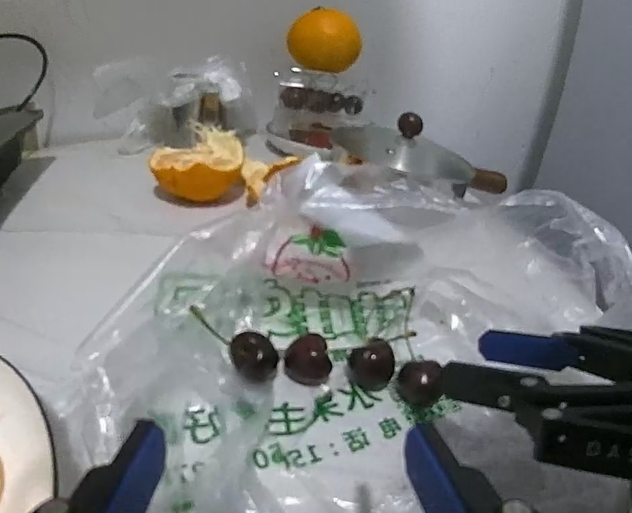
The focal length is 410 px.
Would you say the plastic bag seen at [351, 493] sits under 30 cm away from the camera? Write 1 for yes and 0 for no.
1
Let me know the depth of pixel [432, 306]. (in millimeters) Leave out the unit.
287
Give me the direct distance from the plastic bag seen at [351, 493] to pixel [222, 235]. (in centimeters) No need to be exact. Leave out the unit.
15
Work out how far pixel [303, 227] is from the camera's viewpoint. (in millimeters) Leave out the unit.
239
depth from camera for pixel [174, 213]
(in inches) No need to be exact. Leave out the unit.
15
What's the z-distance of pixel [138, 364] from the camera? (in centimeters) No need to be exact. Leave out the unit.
17
